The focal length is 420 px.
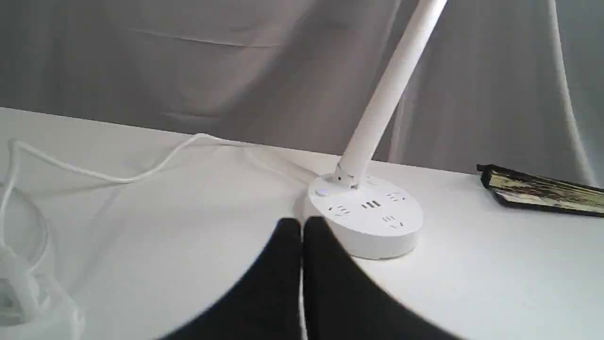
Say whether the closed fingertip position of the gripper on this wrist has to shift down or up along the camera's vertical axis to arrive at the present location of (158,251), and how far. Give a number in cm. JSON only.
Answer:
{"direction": "down", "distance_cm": 7.6}

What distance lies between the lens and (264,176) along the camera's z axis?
0.601 m

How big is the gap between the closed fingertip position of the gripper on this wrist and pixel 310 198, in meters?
0.388

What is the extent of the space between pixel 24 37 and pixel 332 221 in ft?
4.558

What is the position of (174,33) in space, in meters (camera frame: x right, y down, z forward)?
(-0.402, -0.365, 1.399)

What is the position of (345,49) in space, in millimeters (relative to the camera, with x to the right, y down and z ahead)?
(159, -312, 1391)

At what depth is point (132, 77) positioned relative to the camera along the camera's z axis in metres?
1.449

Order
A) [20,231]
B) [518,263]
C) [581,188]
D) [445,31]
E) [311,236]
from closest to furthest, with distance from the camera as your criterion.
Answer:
[311,236] < [20,231] < [518,263] < [581,188] < [445,31]

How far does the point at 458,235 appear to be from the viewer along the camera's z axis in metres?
0.543

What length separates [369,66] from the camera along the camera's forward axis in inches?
55.18

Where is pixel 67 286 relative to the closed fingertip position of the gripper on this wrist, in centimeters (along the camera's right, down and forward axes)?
(-19.7, 9.1, 24.4)

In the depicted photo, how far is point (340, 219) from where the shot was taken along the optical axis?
47.3 cm

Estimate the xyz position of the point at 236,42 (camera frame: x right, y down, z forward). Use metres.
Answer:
(-0.200, -0.339, 1.400)

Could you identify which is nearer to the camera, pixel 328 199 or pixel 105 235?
pixel 105 235

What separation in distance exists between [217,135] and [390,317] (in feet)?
4.813

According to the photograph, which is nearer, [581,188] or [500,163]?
[581,188]

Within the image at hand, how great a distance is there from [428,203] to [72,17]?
1298 millimetres

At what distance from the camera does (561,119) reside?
1458 mm

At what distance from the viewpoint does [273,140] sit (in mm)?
1496

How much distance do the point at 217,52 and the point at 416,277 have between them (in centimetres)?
112.9

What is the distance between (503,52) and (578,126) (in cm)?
38.2

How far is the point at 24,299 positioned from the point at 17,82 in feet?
4.694

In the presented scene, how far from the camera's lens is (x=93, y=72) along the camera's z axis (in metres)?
1.449

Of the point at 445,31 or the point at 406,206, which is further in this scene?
the point at 445,31

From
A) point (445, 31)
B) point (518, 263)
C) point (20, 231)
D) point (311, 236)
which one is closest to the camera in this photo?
point (311, 236)

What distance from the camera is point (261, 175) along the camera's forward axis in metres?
0.605

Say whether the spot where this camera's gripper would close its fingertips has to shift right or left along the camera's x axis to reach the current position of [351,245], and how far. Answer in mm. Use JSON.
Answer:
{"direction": "right", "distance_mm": 58}
